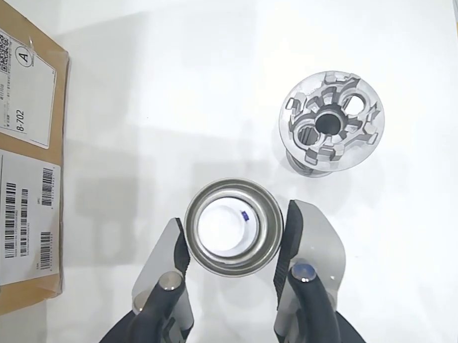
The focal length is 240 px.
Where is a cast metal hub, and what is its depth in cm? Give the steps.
Location: (344, 143)
Opposite edges: (280, 135), (382, 107)
Apparent span = sqrt((382 - 280)**2 + (135 - 107)**2) = 106 px
Physical span ~ 5.8 cm
Distance from the camera = focal length * physical span / apparent span = 240 * 5.8 / 106 = 13.1 cm
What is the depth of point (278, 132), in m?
0.191
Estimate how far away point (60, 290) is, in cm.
21.8
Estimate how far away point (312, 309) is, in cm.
7.2
